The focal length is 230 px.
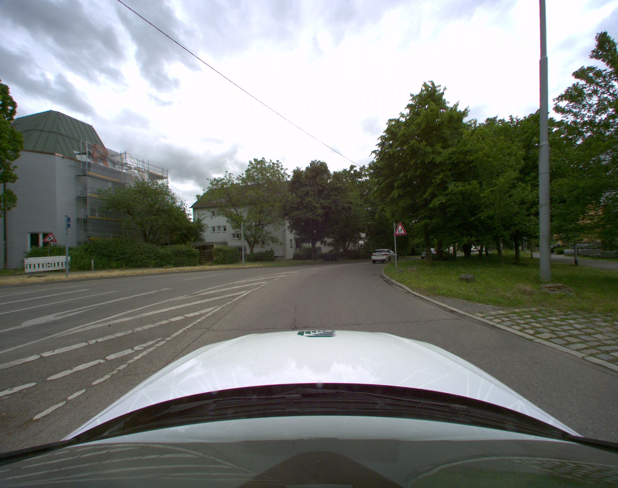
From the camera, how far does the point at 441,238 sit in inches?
538

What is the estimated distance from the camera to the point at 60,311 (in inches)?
213

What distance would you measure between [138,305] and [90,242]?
761 inches

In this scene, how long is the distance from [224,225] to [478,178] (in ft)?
122

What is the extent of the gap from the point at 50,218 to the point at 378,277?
27.6 metres

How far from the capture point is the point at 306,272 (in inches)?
526

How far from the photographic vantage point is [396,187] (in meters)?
14.0

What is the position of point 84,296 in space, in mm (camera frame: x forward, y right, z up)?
(7031, -6944, -1615)

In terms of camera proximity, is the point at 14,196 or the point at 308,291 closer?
the point at 308,291

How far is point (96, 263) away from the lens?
18198mm

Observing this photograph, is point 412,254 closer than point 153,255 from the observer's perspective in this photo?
No

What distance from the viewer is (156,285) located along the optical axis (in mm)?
9068

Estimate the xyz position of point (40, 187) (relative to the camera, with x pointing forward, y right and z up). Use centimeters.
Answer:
(1975, -2331, 466)

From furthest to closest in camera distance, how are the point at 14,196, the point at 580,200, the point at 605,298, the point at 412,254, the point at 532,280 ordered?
the point at 412,254 → the point at 14,196 → the point at 580,200 → the point at 532,280 → the point at 605,298

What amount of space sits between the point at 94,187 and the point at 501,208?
109 ft

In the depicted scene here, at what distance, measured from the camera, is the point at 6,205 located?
1575 cm

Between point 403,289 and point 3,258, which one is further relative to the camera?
point 3,258

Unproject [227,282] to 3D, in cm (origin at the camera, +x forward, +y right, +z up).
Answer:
(947, -351, -163)

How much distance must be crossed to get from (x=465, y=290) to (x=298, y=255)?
102ft

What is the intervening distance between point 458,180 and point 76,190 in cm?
3150

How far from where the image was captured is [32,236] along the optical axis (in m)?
19.5

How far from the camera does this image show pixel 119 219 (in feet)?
78.3

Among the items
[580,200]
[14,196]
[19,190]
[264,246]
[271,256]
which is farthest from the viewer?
[264,246]
